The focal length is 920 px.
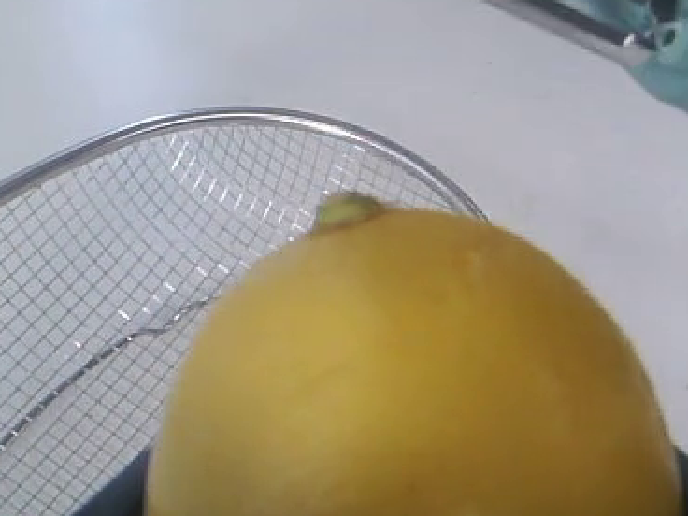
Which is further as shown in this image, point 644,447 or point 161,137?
point 161,137

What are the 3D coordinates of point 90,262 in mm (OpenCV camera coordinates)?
(-98, 2, 366)

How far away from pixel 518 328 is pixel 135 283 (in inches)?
11.65

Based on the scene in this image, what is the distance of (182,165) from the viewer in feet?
1.279

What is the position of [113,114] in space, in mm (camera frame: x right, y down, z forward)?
(-106, -66, 433)

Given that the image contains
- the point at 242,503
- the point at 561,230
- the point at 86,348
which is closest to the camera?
the point at 242,503

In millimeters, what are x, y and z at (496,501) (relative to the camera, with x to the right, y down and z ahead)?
(13, 21, 77)

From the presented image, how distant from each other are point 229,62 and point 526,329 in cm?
39.3

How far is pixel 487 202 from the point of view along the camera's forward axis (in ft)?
1.358

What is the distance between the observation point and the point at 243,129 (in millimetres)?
386

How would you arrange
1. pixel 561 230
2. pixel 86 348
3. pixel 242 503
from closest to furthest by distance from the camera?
1. pixel 242 503
2. pixel 86 348
3. pixel 561 230

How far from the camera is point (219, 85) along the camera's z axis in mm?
448

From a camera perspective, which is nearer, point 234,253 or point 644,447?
point 644,447

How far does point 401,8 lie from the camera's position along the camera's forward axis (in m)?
0.487

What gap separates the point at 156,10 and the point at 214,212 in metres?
0.149

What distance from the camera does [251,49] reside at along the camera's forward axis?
0.463m

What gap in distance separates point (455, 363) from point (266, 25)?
0.418 metres

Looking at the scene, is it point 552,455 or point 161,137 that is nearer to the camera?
point 552,455

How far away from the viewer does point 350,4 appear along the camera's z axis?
0.486 m

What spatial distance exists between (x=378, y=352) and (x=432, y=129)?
0.366m

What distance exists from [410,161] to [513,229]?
8.2 centimetres

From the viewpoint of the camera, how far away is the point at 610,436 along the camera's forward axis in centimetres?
8.3

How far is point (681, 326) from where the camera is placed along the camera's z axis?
37.6 cm
